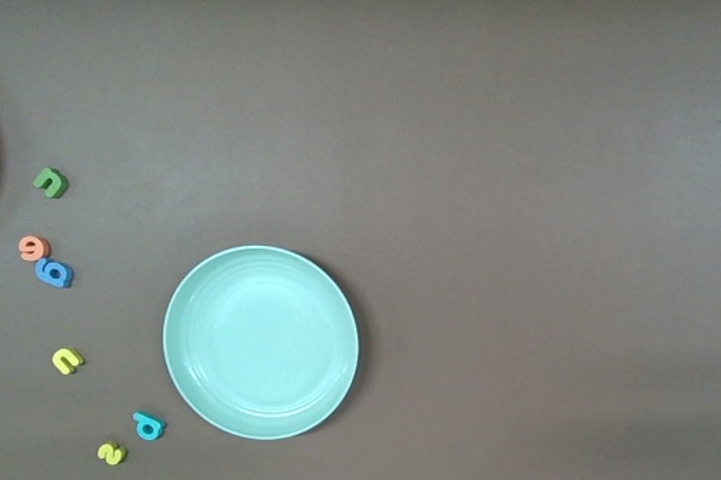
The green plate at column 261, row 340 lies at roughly 57.5 cm from the camera.
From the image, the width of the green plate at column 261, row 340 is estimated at 20.0 cm.
